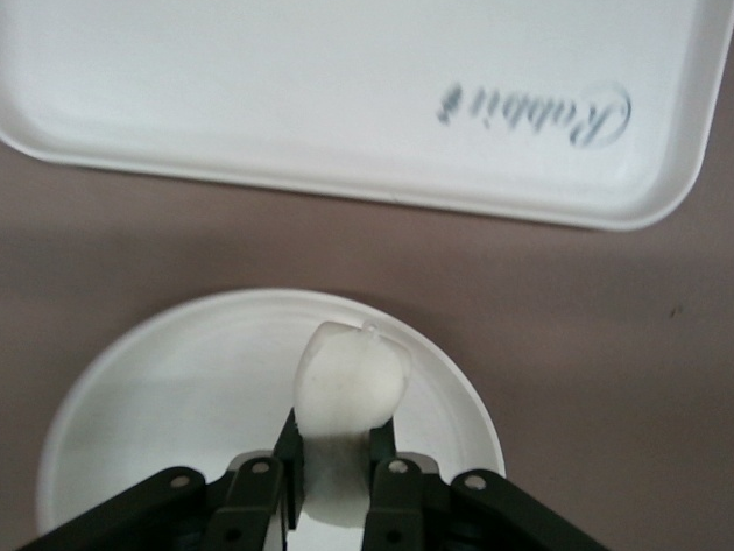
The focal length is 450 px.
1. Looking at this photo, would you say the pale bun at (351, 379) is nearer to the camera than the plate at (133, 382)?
yes
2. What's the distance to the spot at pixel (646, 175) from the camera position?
around 20.5 cm
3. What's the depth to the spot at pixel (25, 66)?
around 18.0 cm
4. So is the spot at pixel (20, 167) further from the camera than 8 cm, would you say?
yes
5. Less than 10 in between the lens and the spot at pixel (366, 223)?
yes
